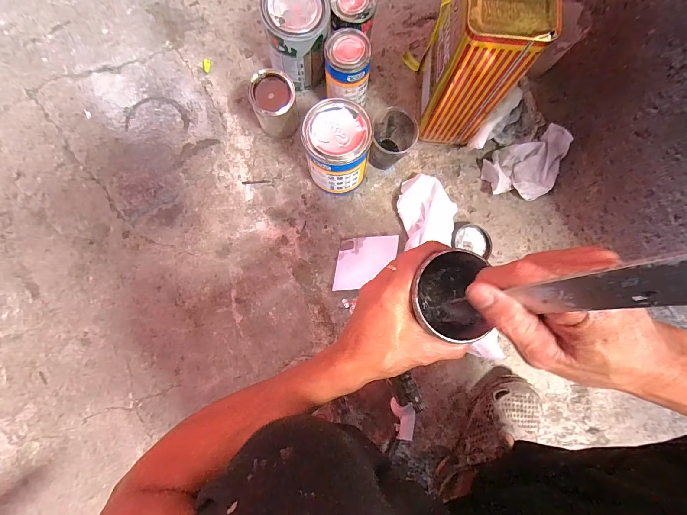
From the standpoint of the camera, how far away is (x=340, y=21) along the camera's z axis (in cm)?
48.2

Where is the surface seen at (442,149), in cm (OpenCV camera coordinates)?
(18.8, -20.4, 58.5)

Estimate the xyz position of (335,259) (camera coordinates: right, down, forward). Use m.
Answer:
(-0.015, 0.004, 0.563)

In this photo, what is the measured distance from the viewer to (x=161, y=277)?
1.794ft

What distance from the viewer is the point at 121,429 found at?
0.510 m

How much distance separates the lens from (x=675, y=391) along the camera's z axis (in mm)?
185

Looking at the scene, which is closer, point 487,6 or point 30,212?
point 487,6

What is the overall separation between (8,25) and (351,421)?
0.945 metres

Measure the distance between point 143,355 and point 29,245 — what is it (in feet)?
0.906

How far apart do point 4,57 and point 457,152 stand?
2.747 ft

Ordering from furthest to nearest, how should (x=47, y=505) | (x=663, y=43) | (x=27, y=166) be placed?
1. (x=663, y=43)
2. (x=27, y=166)
3. (x=47, y=505)

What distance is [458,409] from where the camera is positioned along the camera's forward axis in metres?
0.568

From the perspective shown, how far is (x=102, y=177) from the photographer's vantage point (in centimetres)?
55.4

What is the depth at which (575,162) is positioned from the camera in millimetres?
577

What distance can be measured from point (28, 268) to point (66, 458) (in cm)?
32.2

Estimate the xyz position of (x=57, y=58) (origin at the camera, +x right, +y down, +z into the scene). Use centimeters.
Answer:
(-52.0, -36.2, 56.3)

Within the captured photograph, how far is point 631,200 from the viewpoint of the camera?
581mm

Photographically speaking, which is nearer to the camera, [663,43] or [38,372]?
[38,372]

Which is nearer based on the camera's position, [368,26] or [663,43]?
[368,26]

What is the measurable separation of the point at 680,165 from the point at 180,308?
971 mm

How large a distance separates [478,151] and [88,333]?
766mm

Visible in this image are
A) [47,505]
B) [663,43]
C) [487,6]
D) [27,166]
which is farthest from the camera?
[663,43]

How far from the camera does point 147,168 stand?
1.843 feet
